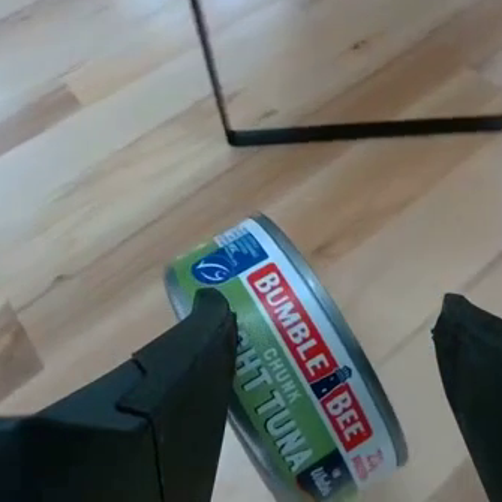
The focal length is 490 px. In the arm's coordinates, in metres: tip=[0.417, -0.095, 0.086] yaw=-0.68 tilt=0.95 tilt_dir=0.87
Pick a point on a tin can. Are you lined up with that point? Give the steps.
Tin can: pixel (316, 426)
Spot straight below the gripper: (334, 322)
Offset right in the picture ≈ -0.004 m
Offset up in the picture ≈ -0.022 m
Picture right, in the arm's axes = (cos(yaw), sin(yaw)) = (cos(-0.68), sin(-0.68)) = (0.778, -0.629)
Picture up, in the arm's axes = (-sin(yaw), cos(yaw)) = (0.629, 0.778)
Move = offset right * picture right + offset up * picture up = -0.004 * (0.778, -0.629) + (-0.022) * (0.629, 0.778) = (-0.017, -0.015) m
Target = tip + move = (0.417, -0.095) + (-0.017, -0.015) = (0.400, -0.110) m
Length of the move = sqrt((-0.017)^2 + (-0.015)^2) = 0.023 m
Lined up (within 0.02 m)? 0.023 >= 0.02, so no
